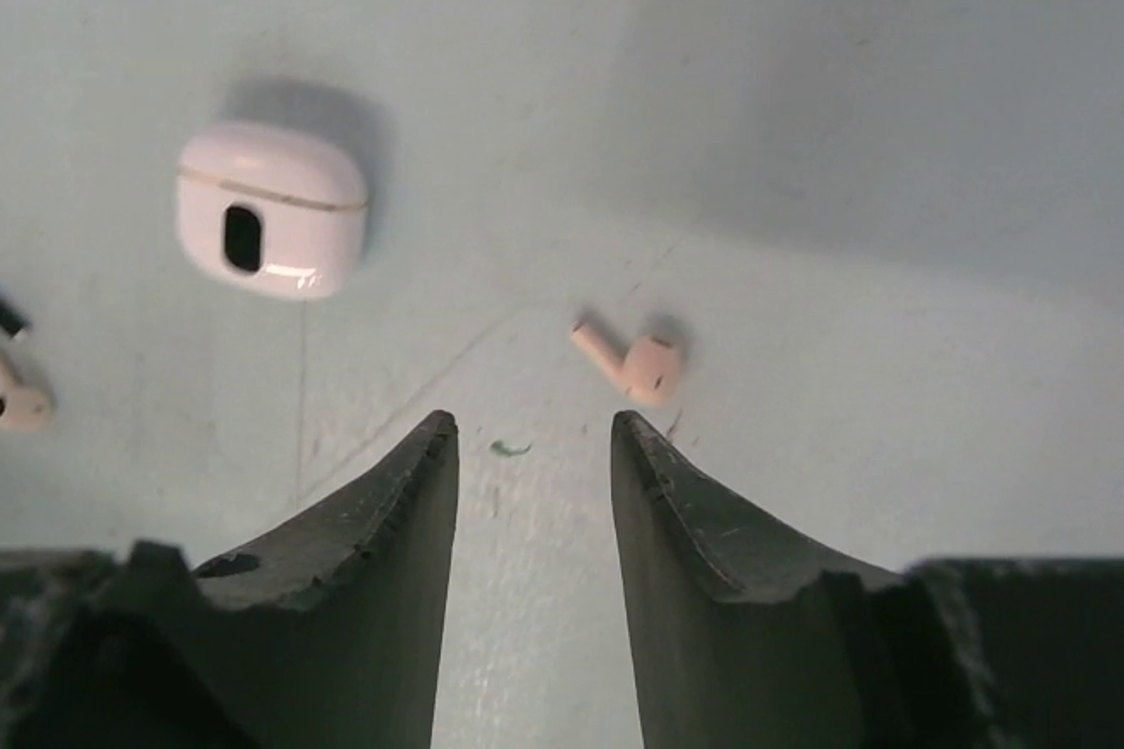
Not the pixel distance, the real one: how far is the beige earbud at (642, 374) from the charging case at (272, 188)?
10.8 cm
